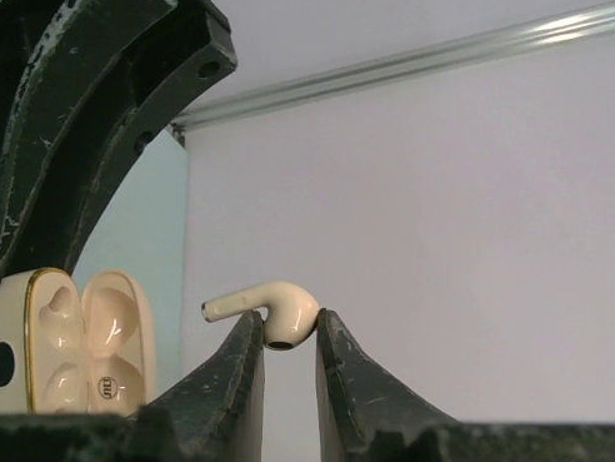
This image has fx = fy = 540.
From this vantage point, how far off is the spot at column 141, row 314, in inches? That's 6.7 in.
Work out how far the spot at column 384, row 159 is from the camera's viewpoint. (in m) Roughly 0.845 m from the viewpoint.
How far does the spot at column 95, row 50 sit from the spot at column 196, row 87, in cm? Estimated: 4.2 cm.
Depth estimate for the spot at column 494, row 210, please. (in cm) Around 75.4 cm.
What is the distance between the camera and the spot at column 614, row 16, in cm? Approximately 77.9 cm.
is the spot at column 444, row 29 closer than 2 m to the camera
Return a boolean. true
